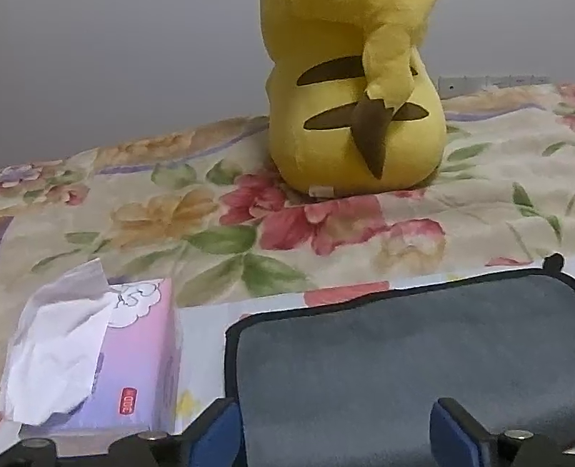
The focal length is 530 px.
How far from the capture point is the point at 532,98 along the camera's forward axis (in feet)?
2.848

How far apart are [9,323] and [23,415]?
9.81 inches

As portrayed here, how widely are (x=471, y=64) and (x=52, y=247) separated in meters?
1.419

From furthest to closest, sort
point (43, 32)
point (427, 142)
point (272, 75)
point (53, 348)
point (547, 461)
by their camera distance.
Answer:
point (43, 32) → point (272, 75) → point (427, 142) → point (53, 348) → point (547, 461)

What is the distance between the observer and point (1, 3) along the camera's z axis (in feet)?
4.314

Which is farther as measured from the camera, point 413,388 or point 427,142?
point 427,142

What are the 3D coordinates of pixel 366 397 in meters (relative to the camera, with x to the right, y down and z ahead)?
(0.050, 0.104, 0.325)

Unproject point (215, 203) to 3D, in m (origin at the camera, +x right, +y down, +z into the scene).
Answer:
(-0.092, -0.038, 0.671)

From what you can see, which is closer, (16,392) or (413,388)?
(16,392)

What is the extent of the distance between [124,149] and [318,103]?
407mm

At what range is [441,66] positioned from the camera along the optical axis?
1.579 meters

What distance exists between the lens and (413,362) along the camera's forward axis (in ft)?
1.154

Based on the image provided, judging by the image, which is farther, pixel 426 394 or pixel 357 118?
pixel 357 118

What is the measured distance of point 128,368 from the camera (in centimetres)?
31.0

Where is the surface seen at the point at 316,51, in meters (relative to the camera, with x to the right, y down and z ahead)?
(0.031, -0.215, 0.601)

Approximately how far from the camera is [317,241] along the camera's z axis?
566mm

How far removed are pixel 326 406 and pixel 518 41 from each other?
160.4 cm

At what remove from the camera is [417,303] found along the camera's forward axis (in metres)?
0.413

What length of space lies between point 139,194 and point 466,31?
1.249 metres

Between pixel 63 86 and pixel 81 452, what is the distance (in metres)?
1.443

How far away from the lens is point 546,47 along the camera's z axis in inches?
61.26

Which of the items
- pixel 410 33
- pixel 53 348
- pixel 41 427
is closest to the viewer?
pixel 41 427

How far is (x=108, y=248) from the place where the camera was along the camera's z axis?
609 mm
